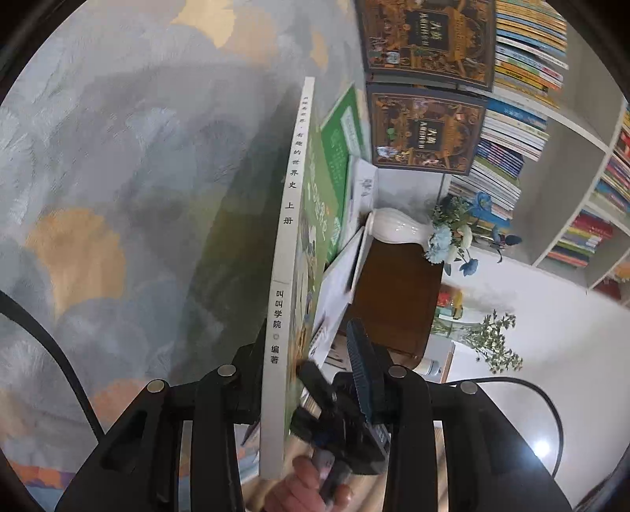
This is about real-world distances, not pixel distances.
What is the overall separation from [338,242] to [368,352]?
25.9cm

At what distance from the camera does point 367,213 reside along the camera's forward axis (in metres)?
0.50

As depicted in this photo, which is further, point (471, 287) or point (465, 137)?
point (471, 287)

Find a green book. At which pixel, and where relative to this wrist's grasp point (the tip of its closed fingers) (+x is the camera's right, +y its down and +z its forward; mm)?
[282,276], offset (-11, -30, -40)

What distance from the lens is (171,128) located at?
0.301 feet

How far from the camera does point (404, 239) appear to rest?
0.59m

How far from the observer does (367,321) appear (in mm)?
623

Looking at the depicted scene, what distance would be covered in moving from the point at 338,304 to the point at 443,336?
0.73m

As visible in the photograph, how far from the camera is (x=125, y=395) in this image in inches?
3.72

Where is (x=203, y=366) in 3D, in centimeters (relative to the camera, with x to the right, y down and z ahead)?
(-8.4, 8.0, 16.0)

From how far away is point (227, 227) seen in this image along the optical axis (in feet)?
0.51

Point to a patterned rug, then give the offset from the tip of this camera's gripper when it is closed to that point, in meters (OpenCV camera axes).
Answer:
(118, 197), offset (-0.086, -0.064, -0.052)

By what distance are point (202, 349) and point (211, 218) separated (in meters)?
0.09

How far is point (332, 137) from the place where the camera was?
0.26 meters

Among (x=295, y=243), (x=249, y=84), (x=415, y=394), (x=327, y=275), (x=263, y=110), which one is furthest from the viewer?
(x=327, y=275)

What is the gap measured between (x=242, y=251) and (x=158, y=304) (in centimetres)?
7.7

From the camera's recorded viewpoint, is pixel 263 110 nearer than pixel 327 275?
Yes

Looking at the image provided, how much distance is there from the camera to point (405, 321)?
1.961 ft

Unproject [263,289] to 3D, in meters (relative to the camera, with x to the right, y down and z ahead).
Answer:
(-0.044, 0.024, 0.216)
